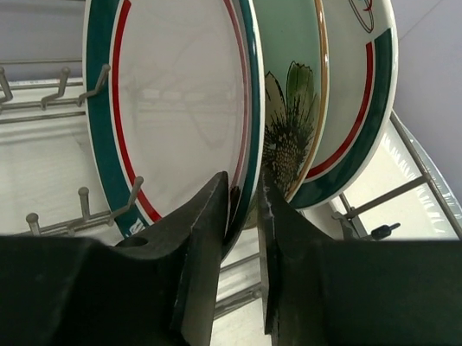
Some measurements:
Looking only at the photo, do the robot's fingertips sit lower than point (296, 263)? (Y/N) N
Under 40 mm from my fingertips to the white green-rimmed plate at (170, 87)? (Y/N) N
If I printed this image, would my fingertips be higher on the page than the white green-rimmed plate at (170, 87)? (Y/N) N
